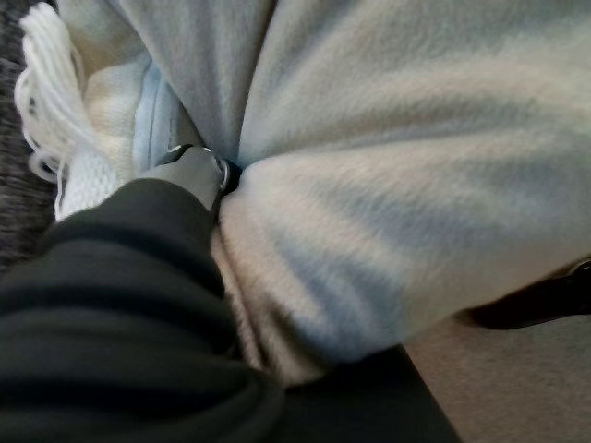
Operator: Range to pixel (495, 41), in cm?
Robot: About 4.4 cm.
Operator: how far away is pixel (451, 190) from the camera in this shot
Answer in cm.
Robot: About 4.6 cm.
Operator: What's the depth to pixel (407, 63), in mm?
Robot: About 50 mm.
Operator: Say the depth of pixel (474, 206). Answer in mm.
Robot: About 46 mm.
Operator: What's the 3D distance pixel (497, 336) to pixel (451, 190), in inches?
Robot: About 18.0 in.
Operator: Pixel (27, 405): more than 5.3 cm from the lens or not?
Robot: No.
